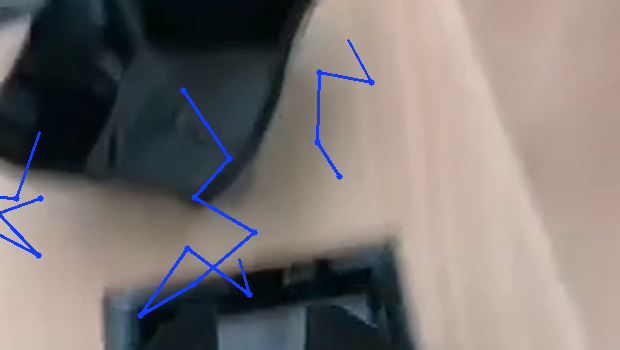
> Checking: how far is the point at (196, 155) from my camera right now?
0.221m
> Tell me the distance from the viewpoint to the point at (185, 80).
0.248m
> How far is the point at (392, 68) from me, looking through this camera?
0.236m
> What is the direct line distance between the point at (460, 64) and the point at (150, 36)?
0.101m
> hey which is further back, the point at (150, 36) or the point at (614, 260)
the point at (614, 260)
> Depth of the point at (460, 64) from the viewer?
0.231m
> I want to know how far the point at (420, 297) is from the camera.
0.193m
